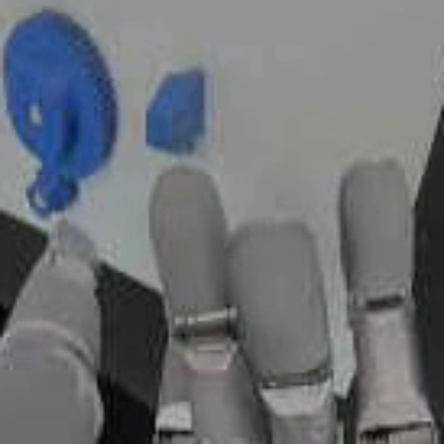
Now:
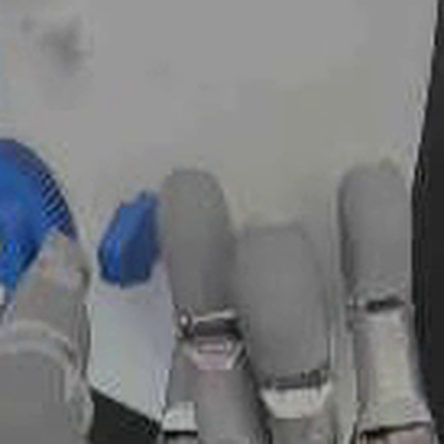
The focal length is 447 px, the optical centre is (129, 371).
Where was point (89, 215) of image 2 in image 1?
[135, 86]
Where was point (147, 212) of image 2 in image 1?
[196, 86]
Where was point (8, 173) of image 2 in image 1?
[54, 42]
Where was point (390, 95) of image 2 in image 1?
[439, 2]
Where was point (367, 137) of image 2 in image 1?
[415, 38]
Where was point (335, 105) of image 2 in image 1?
[386, 3]
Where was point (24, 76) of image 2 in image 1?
out of view
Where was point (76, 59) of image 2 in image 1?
out of view
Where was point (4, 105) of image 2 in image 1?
out of view
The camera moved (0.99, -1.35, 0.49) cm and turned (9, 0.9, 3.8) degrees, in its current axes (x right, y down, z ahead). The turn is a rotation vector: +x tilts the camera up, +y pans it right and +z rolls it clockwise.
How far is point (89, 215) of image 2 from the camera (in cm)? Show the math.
In image 1: (135, 86)
Lens distortion: too large to triangulate
Depth ≈ 17.0 cm
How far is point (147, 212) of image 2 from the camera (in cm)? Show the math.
In image 1: (196, 86)
Lens distortion: too large to triangulate
Depth ≈ 14.3 cm
